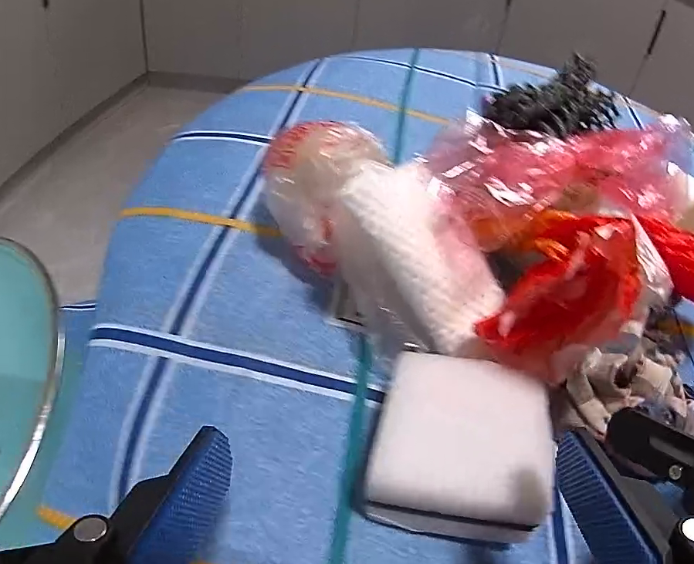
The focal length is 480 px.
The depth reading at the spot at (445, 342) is 170 millimetres.
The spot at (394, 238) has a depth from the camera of 162 millimetres.
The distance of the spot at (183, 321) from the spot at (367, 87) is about 252 millimetres.
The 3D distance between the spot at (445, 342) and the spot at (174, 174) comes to 184 millimetres.
